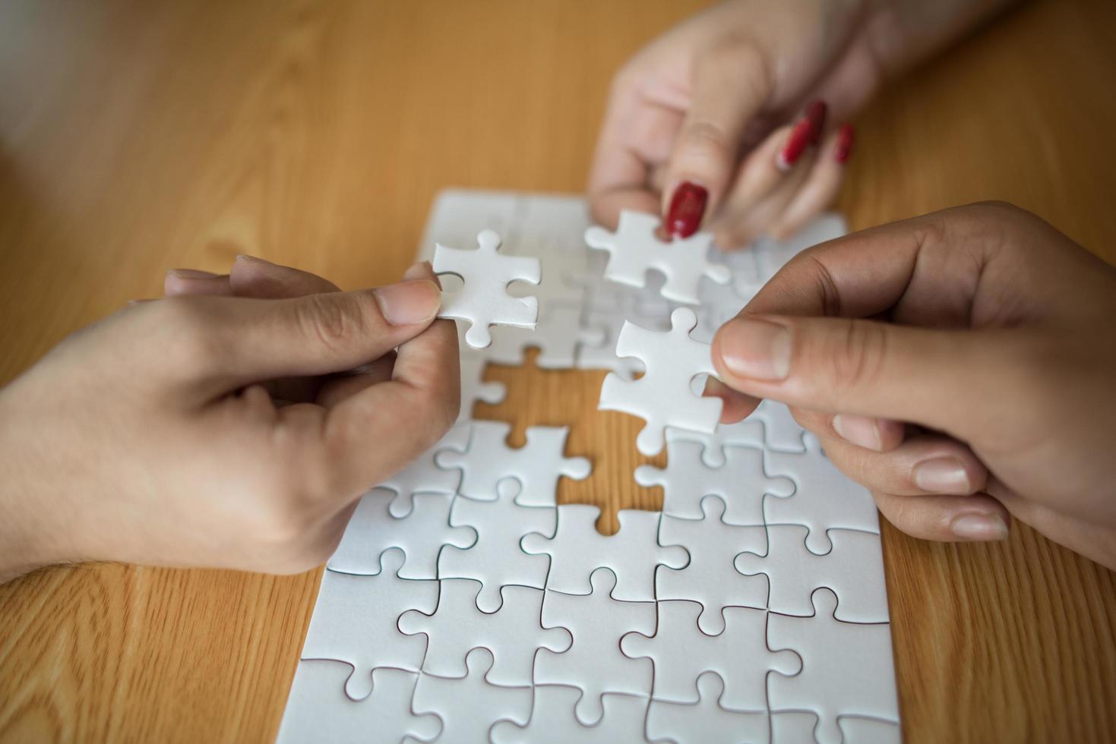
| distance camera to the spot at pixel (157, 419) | 172 millimeters |
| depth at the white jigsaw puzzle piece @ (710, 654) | 191 millimeters |
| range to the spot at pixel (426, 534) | 207 millimeters |
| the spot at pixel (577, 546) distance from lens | 205 millimeters |
